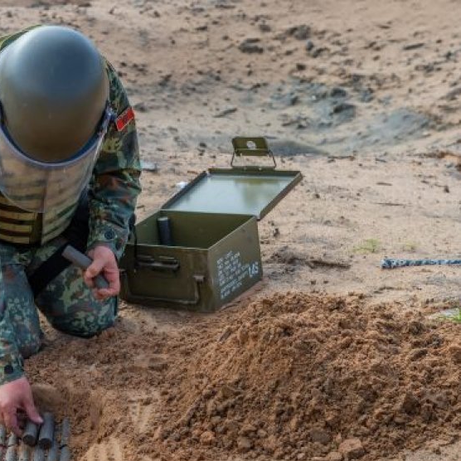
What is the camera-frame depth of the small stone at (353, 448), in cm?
327.3
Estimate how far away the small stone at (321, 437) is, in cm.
334.8
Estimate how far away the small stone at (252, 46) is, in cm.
919.5
